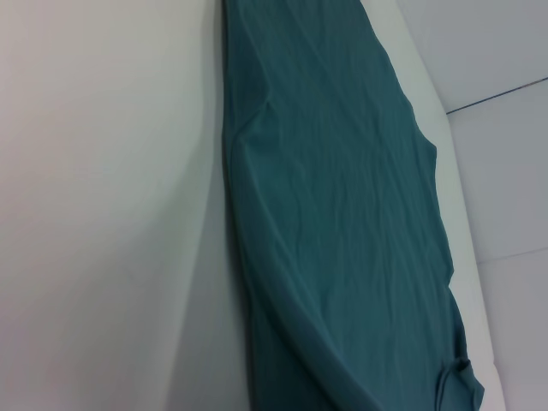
Between the shirt at pixel (342, 214) and the spot at pixel (244, 272), what's the distance in meters? Format: JSON
Answer: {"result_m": 0.170}
How far does the camera sit from the spot at pixel (32, 211) in meters? Format: JSON
Answer: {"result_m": 0.167}
Okay, the shirt at pixel (342, 214) versus the spot at pixel (62, 253): which one's closer to the camera? Format: JSON
Answer: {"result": "spot at pixel (62, 253)"}
At what distance from the camera does the spot at pixel (244, 272) appear in meters? Format: JSON
Answer: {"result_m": 0.263}
I want to know how far the spot at pixel (211, 295) is from the camera. (in meters) Format: JSON
Answer: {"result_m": 0.237}
Based on this photo, what's the distance between the spot at pixel (132, 23) and the spot at pixel (511, 285) in meters? Format: JSON
Answer: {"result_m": 0.877}
Which is closer to where the photo was taken from, the spot at pixel (511, 285) or the spot at pixel (132, 23)? Format: JSON
Answer: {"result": "spot at pixel (132, 23)"}
i need the depth for the spot at pixel (163, 20)
(in meters) Format: JSON
Answer: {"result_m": 0.267}
